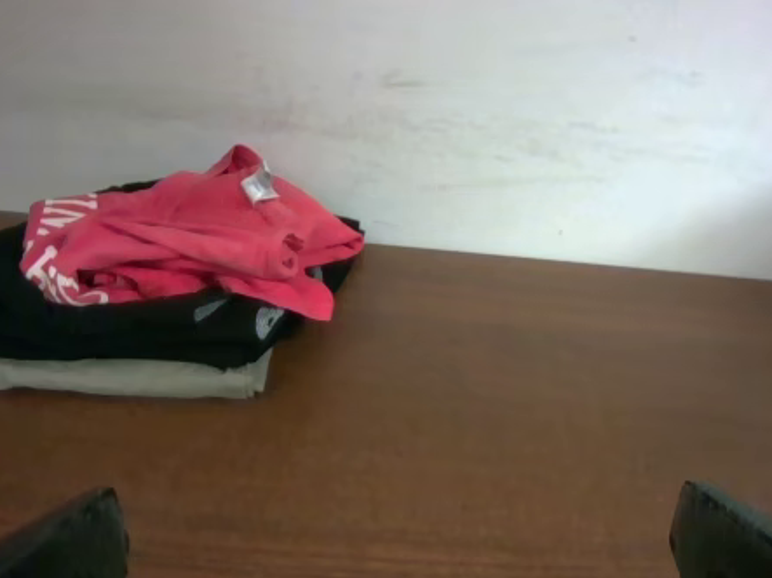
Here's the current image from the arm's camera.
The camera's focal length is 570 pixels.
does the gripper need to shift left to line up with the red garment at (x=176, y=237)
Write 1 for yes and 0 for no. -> 1
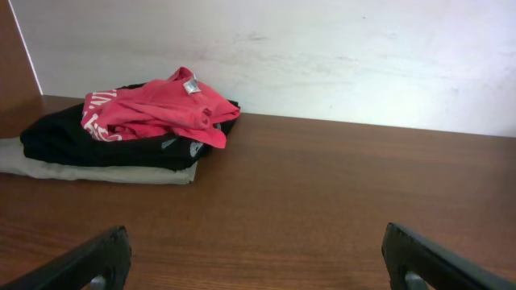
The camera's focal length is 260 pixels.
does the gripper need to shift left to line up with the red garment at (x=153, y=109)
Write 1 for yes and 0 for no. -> 1
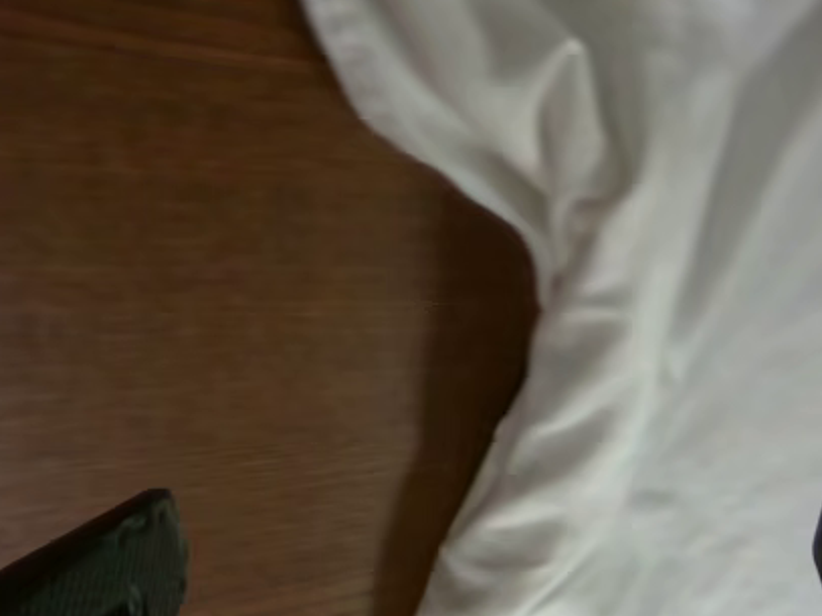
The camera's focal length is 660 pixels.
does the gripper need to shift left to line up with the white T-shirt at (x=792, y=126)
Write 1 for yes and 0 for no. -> 0
